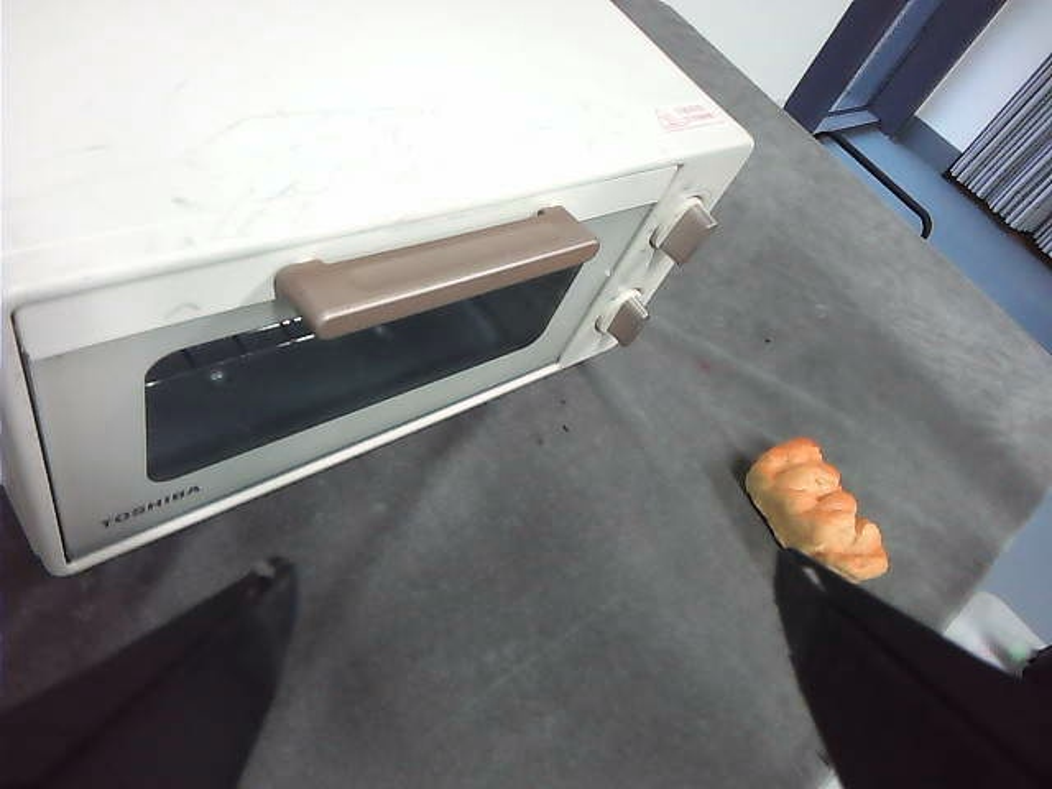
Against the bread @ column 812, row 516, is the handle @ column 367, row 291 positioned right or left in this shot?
Left
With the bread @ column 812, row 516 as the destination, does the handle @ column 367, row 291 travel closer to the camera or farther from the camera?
Farther
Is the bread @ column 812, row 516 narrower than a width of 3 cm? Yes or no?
No
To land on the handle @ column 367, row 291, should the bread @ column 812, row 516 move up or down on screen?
Up
